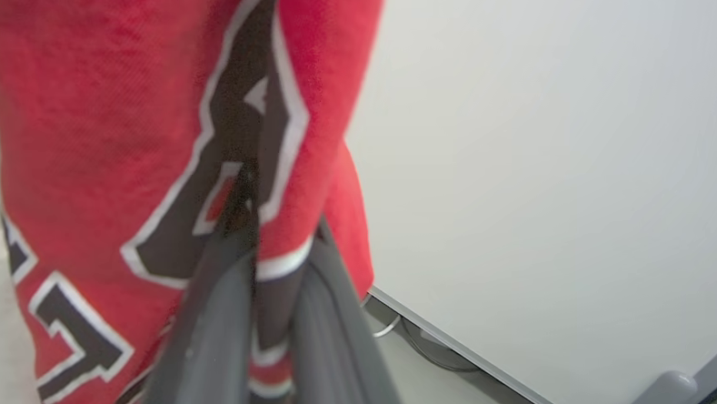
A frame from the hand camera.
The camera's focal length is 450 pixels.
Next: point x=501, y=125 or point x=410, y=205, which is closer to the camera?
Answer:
Point x=501, y=125.
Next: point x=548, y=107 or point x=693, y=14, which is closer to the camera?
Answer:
Point x=693, y=14.
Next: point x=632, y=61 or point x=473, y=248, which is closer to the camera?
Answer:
Point x=632, y=61.
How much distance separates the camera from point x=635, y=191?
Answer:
597 millimeters.
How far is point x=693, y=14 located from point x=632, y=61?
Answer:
71 millimeters.
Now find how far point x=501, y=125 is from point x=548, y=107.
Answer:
60 millimeters.
